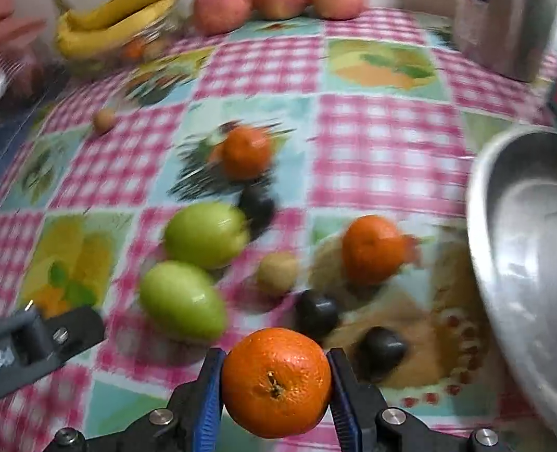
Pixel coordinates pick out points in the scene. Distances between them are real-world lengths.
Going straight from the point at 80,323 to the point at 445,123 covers 0.28 meters.
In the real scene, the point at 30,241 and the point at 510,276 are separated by 0.39 meters, point to point.
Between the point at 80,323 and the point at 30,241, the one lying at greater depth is the point at 30,241.
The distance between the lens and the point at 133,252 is 0.21 meters.
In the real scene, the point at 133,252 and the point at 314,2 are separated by 0.38 meters, point to point.
